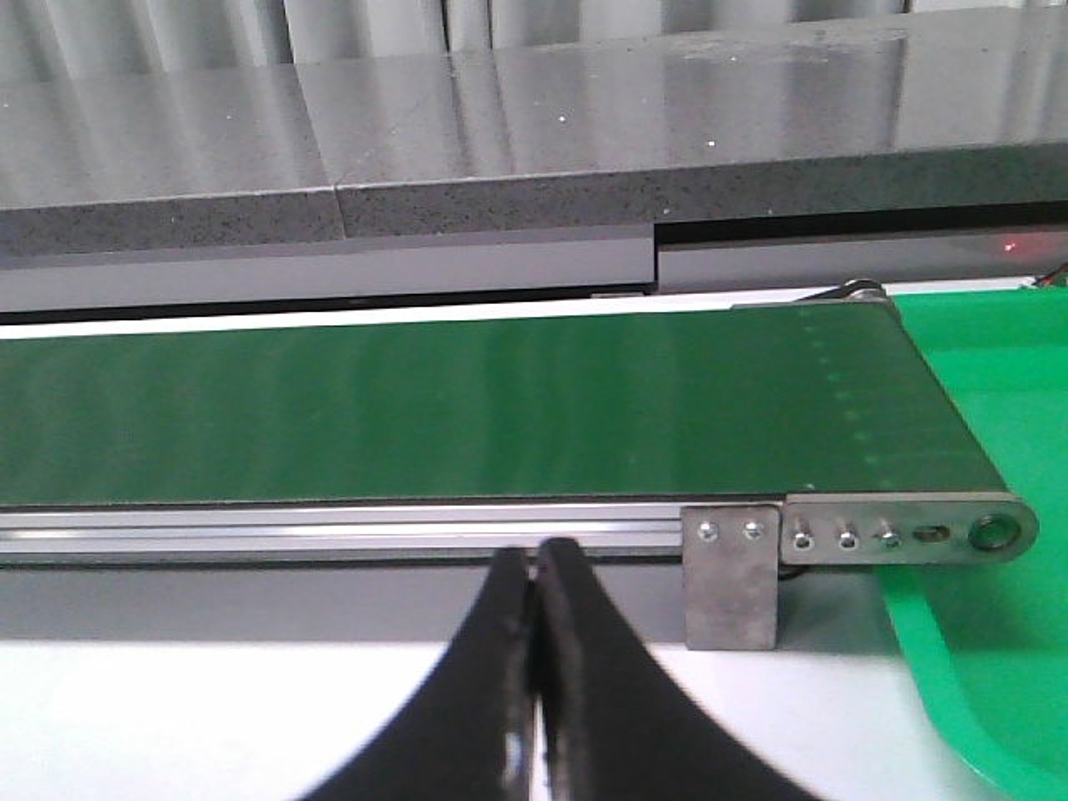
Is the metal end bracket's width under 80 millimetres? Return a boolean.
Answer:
true
